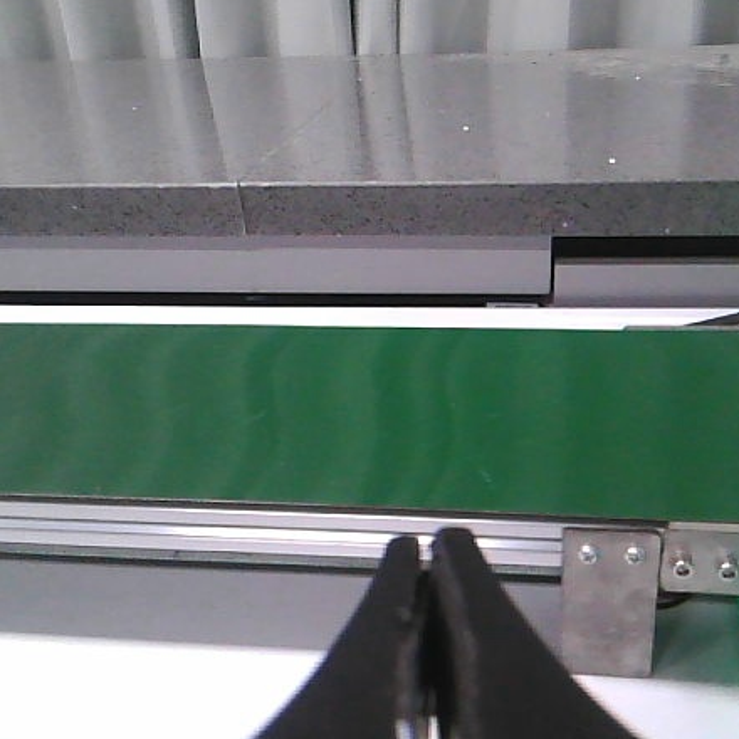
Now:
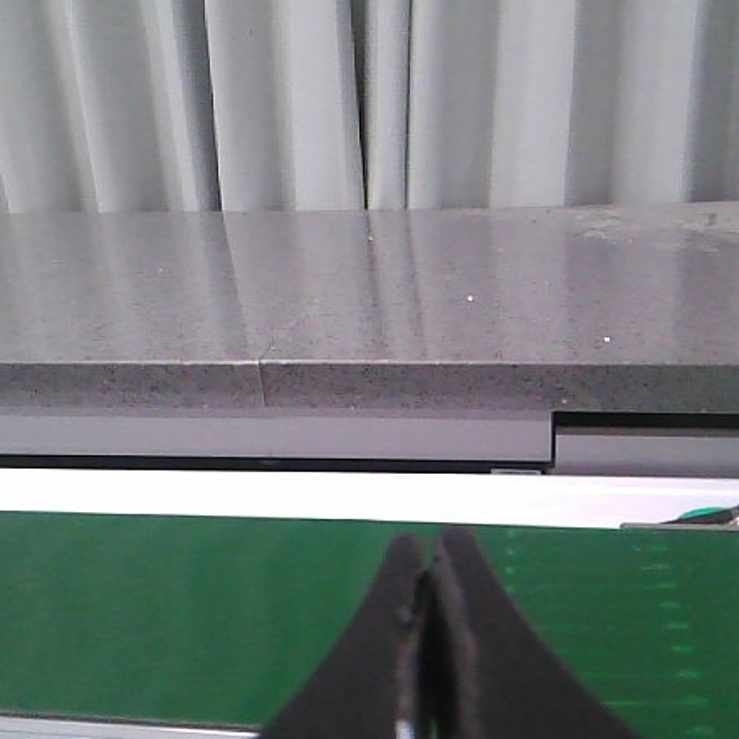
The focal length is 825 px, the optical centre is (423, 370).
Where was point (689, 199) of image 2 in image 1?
[700, 42]
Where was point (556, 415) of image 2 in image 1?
[556, 242]
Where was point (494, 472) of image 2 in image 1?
[489, 305]
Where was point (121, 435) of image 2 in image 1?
[96, 269]
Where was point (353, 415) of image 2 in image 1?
[340, 244]
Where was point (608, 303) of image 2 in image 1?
[614, 130]
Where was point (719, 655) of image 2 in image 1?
[726, 440]
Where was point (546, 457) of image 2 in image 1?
[545, 289]
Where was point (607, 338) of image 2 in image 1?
[611, 160]
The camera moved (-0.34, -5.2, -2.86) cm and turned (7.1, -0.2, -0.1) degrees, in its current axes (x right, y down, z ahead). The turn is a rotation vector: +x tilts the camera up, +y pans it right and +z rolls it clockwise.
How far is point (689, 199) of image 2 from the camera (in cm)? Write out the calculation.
Match in image 1: (700, 42)
Lens distortion: small
Corrected for the turn = (700, 42) rotated by (-7.1, 0.2, 0.1) degrees = (693, 156)
Parallax in y = 156 - 199 = -43 px
Pixels from centre = 156 - 370 = -214 px
Depth = (focal length × move down - pixels from centre × move ahead) / parallax = (825 × (-5.2) - (-214) × (-2.86)) / (-43) = (-4290 - 612.04) / (-43) = -4902.04 / (-43) = 114.0 cm
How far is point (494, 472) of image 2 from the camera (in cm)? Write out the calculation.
Match in image 1: (489, 305)
Lens distortion: small
Corrected for the turn = (489, 305) rotated by (-7.1, 0.2, 0.1) degrees = (492, 408)
Parallax in y = 408 - 472 = -64 px
Pixels from centre = 408 - 370 = 38 px
Depth = (focal length × move down - pixels from centre × move ahead) / parallax = (825 × (-5.2) - 38 × (-2.86)) / (-64) = (-4290 - (-108.68)) / (-64) = -4181.32 / (-64) = 65.3 cm
